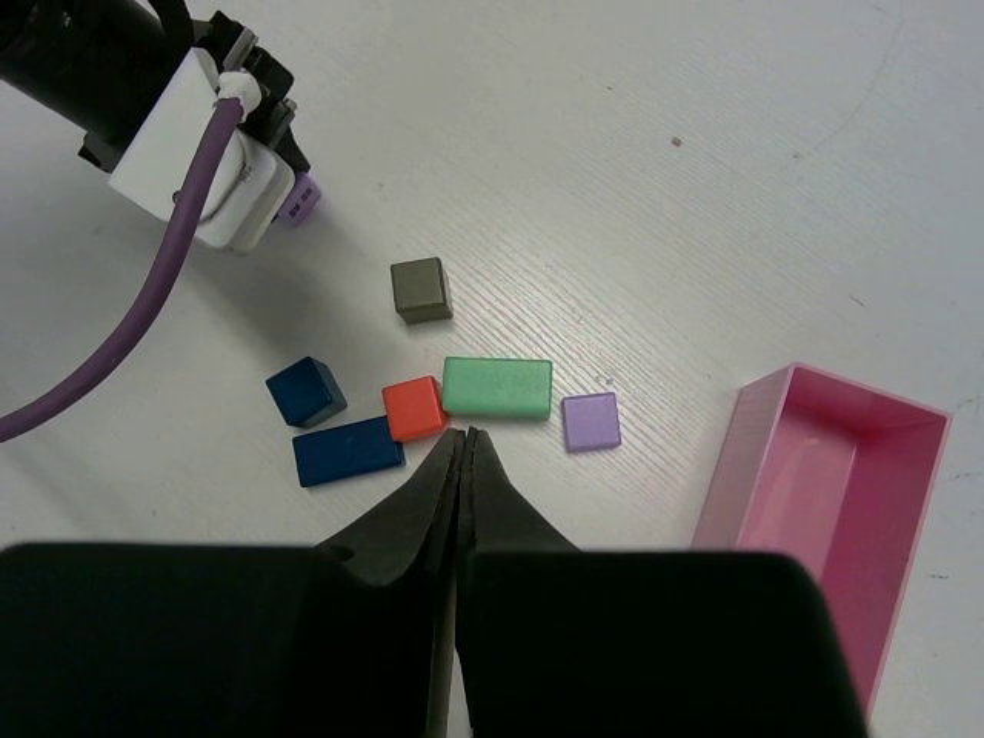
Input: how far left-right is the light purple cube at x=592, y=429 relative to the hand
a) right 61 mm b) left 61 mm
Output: a
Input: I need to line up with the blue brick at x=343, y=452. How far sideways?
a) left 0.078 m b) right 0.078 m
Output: a
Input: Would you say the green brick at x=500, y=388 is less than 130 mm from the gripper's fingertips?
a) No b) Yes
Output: a
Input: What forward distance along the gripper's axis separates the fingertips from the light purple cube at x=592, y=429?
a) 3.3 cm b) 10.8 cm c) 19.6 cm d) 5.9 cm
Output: b
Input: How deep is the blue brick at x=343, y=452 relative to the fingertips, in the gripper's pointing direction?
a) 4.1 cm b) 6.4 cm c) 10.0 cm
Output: c
